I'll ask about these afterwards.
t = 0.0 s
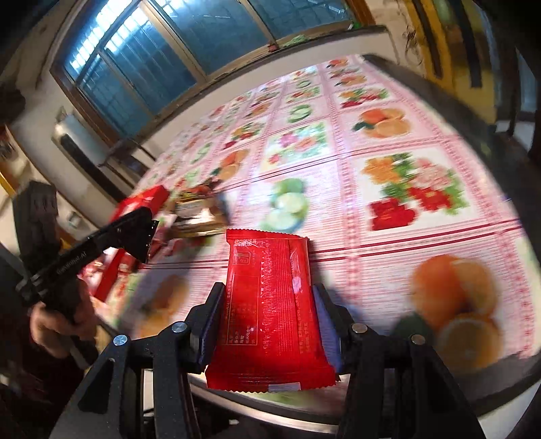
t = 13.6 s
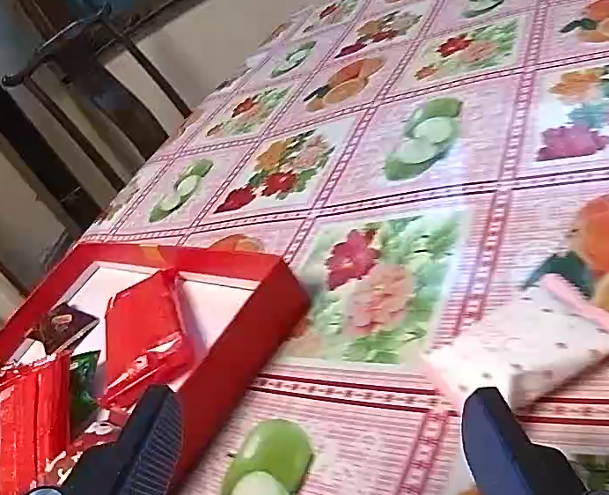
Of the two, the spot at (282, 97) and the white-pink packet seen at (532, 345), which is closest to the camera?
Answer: white-pink packet seen at (532, 345)
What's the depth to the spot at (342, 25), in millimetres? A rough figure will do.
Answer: 626
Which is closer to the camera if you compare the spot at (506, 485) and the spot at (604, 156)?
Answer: spot at (506, 485)
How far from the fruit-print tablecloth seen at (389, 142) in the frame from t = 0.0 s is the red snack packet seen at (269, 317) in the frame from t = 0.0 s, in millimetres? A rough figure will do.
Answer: 209
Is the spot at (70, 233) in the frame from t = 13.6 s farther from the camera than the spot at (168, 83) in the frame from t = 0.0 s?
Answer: yes
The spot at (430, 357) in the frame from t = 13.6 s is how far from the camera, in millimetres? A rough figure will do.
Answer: 185
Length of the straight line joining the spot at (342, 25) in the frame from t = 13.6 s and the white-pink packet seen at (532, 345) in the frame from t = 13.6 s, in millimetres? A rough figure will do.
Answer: 560
